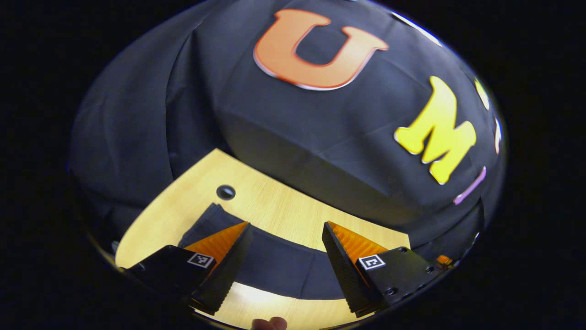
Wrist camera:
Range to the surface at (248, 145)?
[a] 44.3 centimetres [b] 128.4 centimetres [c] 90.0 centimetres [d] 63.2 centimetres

a

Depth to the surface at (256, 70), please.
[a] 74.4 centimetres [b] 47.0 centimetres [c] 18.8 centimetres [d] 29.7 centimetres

d

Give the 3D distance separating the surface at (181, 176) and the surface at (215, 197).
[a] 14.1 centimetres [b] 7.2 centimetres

a

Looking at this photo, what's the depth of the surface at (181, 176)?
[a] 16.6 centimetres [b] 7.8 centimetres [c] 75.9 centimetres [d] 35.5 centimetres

d

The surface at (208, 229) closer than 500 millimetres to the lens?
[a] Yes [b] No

a

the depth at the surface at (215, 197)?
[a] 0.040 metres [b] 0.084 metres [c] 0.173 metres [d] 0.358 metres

d

